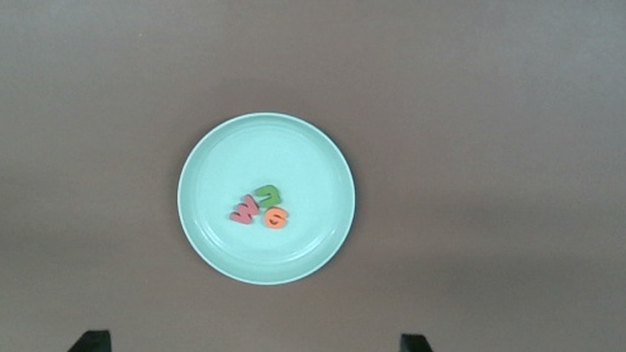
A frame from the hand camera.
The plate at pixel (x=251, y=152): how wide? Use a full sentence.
The plate at pixel (x=251, y=152) has a width of 19.7 centimeters.
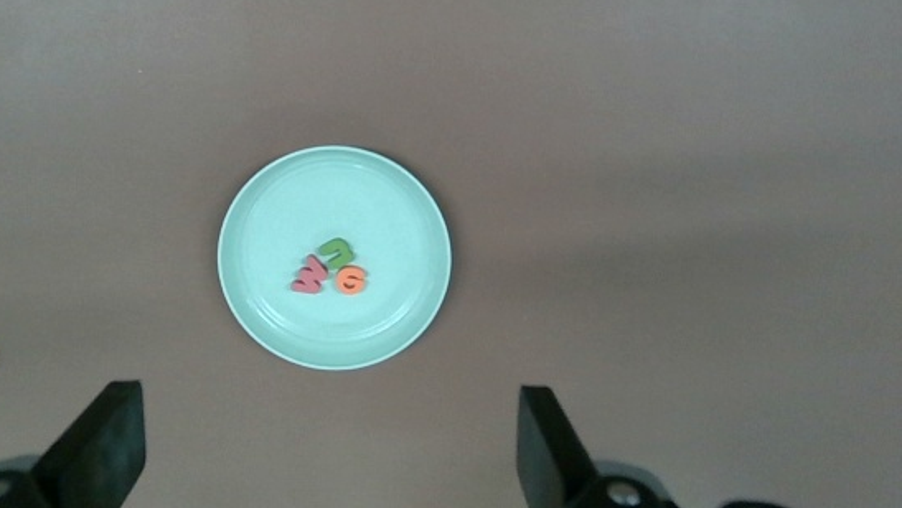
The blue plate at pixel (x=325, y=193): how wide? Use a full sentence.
The blue plate at pixel (x=325, y=193) has a width of 19.7 centimeters.
